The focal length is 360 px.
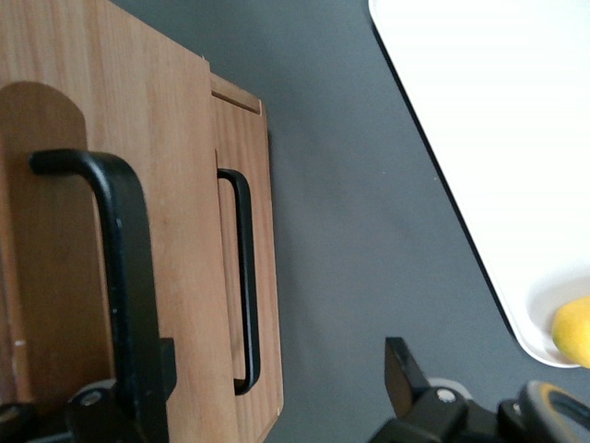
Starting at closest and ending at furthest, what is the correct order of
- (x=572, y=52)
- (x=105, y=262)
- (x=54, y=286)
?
1. (x=105, y=262)
2. (x=54, y=286)
3. (x=572, y=52)

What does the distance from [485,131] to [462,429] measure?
288mm

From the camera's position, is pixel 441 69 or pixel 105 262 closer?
pixel 105 262

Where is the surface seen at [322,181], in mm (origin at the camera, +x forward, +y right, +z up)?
(369, 24, 42)

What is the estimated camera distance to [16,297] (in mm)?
114

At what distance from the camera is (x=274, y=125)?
380 millimetres

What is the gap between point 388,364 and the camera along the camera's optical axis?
0.13 m

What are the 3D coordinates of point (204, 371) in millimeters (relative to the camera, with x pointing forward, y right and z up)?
(196, -53, -83)

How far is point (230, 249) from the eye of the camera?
0.28 metres

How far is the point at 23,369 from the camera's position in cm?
11.4

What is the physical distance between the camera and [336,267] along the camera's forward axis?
373 millimetres

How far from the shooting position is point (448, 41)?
1.024ft

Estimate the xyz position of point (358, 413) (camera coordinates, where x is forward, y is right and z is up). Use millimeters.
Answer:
(381, 64, -206)

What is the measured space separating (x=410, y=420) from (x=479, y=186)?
0.28 meters

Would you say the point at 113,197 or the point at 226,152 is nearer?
the point at 113,197

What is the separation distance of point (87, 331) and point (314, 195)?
0.27 metres

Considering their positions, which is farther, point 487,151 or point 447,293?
point 447,293

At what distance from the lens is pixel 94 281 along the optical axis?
0.457ft

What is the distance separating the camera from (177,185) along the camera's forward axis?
18.9 centimetres

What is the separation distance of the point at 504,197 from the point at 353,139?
0.15m

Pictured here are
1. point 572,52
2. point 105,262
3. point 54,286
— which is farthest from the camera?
point 572,52

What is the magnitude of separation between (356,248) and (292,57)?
207mm

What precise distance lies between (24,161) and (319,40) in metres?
0.31
